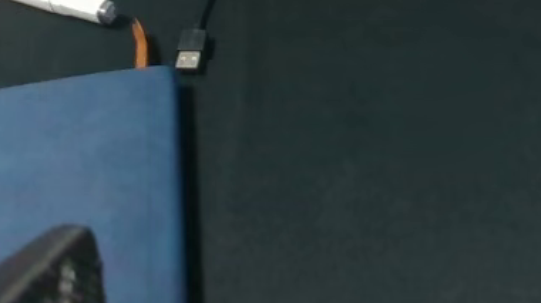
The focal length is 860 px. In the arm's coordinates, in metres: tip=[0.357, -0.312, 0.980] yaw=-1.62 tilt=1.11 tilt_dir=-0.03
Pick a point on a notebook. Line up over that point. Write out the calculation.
Notebook: pixel (61, 161)
Going straight down, the gripper lands: below the image
Gap right in the image ≈ -0.169 m
Gap up in the image ≈ 0.174 m
Image right, in the arm's axes = (cos(yaw), sin(yaw)) = (cos(-1.62), sin(-1.62)) = (-0.049, -0.999)
Image up, in the arm's axes = (-sin(yaw), cos(yaw)) = (0.999, -0.049)
Move = gap right × image right + gap up × image up = -0.169 × (-0.049, -0.999) + 0.174 × (0.999, -0.049) = (0.182, 0.160) m
Goal = tip + move = (0.357, -0.312) + (0.182, 0.160) = (0.539, -0.152) m
Distance to move = √(0.182² + 0.160²) = 0.242 m
Lined up to begin with (within 0.02 m)? 0.242 ≥ 0.02, so no
